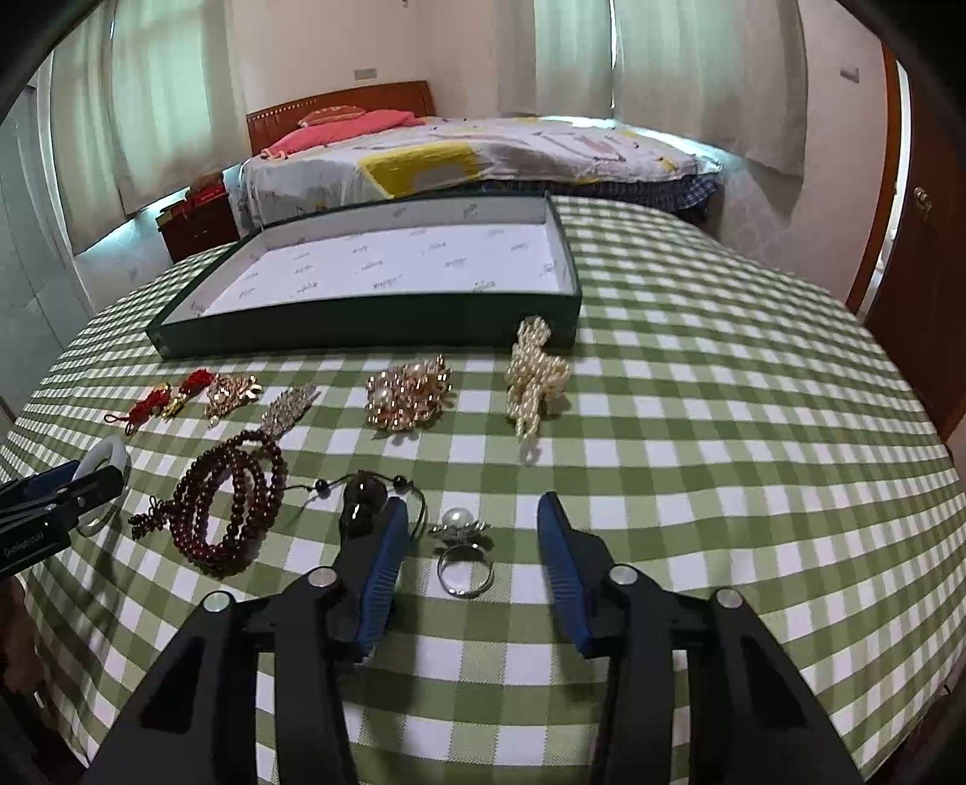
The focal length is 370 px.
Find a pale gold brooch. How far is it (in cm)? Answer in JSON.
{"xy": [407, 396], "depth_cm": 16.9}
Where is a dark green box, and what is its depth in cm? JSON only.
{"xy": [444, 320], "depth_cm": 19.4}
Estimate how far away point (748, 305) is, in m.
0.241
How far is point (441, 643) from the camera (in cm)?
10.4
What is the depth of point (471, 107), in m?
1.904
